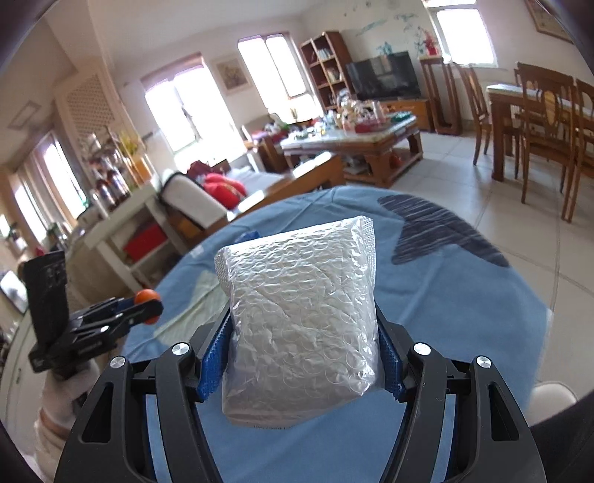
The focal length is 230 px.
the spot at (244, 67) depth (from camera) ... 2.82 m.
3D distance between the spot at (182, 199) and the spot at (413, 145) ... 2.11 m.
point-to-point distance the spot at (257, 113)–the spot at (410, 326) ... 3.90 m.
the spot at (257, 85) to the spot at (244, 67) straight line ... 0.42 m.
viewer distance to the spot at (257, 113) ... 3.25 m.
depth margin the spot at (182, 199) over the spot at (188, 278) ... 0.50 m.
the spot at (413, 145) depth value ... 1.93 m.
